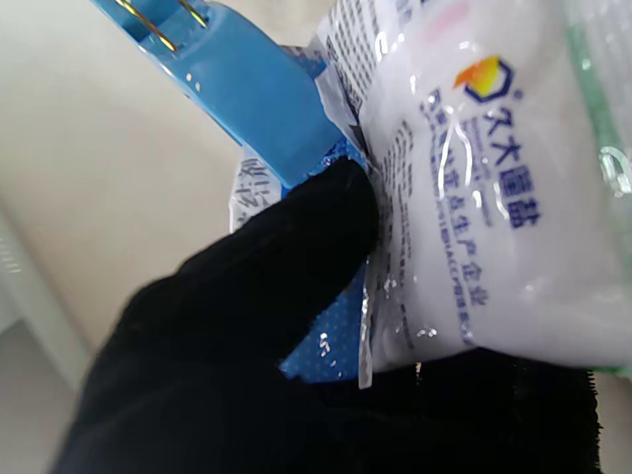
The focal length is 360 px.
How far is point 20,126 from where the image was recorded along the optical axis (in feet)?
1.974

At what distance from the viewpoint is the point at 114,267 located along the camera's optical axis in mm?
570

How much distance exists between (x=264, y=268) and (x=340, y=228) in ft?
0.068

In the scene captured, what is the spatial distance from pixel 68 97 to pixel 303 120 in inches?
24.94

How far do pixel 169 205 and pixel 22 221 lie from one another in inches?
8.82

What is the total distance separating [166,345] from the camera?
0.196 feet

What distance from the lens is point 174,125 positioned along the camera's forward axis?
578 millimetres

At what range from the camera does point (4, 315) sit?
22.80 inches

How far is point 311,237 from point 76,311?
61.6 cm

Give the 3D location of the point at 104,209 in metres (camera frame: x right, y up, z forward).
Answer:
(-0.318, 0.041, 0.580)

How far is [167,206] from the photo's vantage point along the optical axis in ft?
1.876

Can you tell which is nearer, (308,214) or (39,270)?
(308,214)

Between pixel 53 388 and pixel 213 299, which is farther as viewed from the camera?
pixel 53 388

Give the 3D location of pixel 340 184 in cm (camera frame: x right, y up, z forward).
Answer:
(0.6, 1.3, 8.7)

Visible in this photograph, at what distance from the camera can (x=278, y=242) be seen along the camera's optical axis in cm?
7.3

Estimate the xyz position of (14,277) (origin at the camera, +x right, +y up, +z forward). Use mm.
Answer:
(-445, -61, 577)

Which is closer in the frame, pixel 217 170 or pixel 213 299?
pixel 213 299

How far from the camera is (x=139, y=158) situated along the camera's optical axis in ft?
1.905

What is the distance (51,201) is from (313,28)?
0.477m

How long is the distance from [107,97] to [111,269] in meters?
0.264

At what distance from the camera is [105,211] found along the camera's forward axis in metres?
0.580
